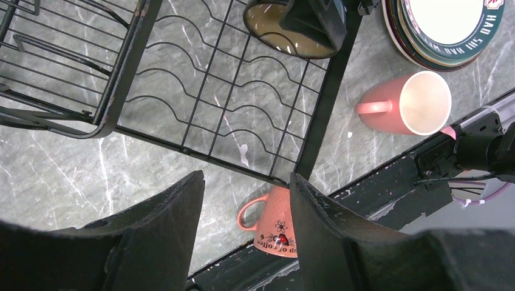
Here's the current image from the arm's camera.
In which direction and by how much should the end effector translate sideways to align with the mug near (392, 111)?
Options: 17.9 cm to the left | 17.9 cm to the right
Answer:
17.9 cm to the right
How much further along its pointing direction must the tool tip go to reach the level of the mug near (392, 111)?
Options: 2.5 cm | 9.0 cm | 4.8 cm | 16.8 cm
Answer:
16.8 cm
